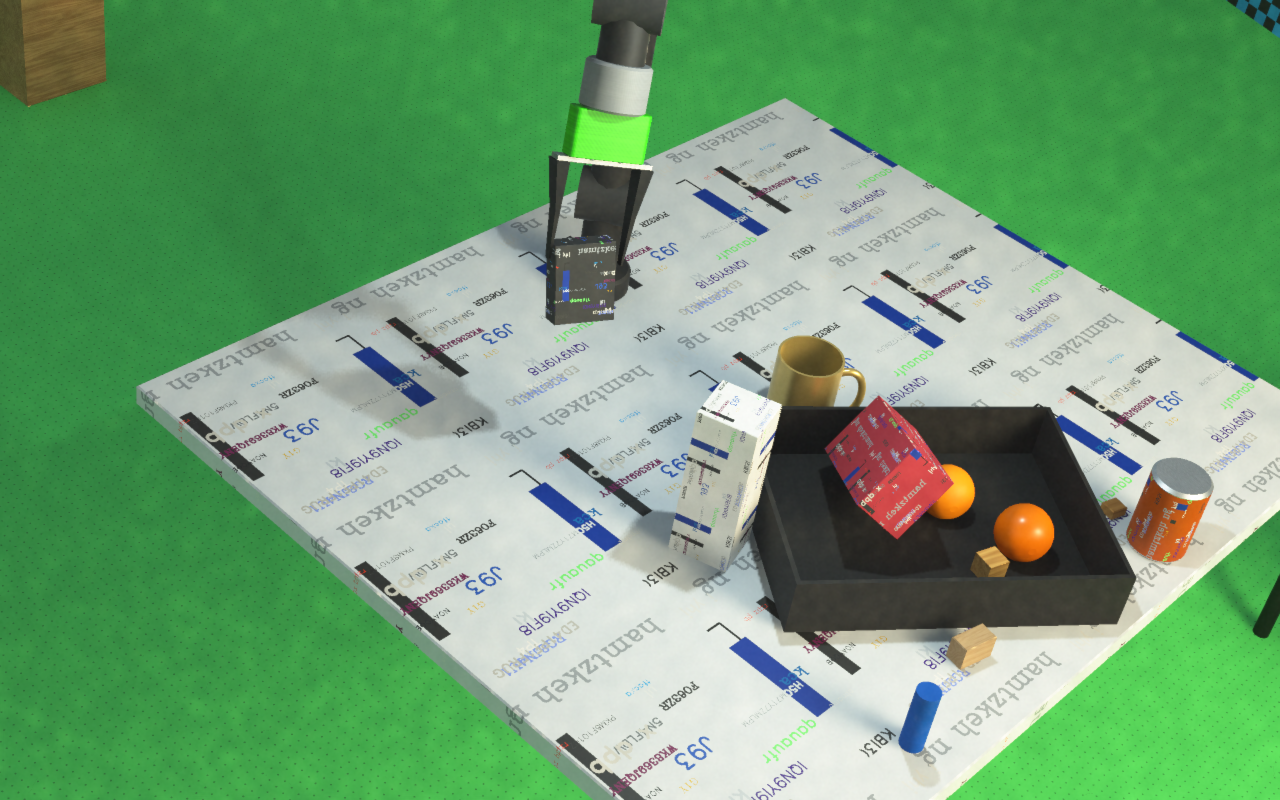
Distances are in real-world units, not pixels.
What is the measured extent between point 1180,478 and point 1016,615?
0.896 feet

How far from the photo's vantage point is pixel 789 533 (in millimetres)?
2275

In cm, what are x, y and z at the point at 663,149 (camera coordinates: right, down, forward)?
(5.1, -53.9, 419.2)

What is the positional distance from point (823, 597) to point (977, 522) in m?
0.304

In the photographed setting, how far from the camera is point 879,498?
2.192m

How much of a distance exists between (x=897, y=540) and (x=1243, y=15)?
332.9 centimetres

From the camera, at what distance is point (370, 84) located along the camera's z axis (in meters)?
4.225

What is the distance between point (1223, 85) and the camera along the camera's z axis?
480.2cm

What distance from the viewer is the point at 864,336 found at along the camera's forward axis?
8.548 feet

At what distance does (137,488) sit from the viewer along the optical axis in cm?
315.3

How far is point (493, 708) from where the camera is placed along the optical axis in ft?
6.674

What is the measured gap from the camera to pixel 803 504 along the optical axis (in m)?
2.319

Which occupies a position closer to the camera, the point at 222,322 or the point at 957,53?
the point at 222,322

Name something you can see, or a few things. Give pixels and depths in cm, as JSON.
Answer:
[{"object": "box", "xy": [581, 280], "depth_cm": 217.0}]

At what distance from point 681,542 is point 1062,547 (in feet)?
1.544

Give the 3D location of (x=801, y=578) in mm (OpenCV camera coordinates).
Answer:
(184, 203, 2219)

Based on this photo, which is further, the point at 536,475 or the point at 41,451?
the point at 41,451

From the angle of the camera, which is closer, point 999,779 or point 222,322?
point 999,779
